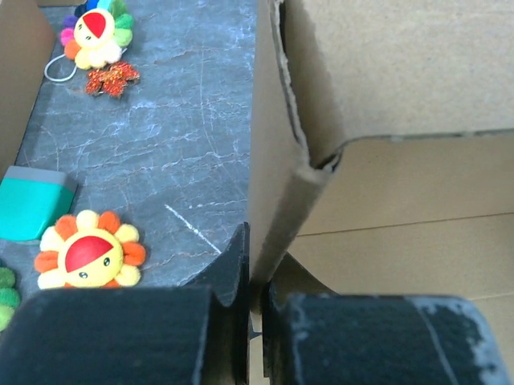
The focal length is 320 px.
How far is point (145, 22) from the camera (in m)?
0.307
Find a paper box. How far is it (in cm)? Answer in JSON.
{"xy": [338, 103], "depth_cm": 4.5}
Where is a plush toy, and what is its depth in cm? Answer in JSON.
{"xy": [90, 250], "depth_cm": 20.5}
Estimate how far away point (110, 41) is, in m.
0.272
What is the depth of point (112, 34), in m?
0.272
